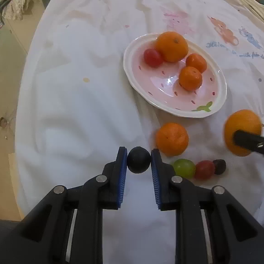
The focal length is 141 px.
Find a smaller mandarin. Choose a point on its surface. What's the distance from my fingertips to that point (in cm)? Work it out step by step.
Where the fingertips would meet: at (137, 153), depth ~ 13.1 cm
Smaller mandarin: at (172, 138), depth ~ 16.8 cm
Forward = object depth - fingertip depth = 16.8 - 13.1 = 3.7 cm
Right of the fingertips ~ 4.2 cm
Down from the fingertips ~ -0.8 cm
Distance = sqrt(forward**2 + right**2 + down**2) = sqrt(3.7**2 + 4.2**2 + (-0.8)**2) = 5.7 cm
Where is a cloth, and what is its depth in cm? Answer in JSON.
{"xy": [73, 98], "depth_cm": 17.8}
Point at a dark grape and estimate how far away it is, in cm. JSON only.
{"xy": [138, 160], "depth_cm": 11.1}
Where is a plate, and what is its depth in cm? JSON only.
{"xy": [216, 108], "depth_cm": 20.4}
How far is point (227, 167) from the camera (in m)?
0.179
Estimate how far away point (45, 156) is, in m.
0.150
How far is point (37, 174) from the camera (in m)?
0.144
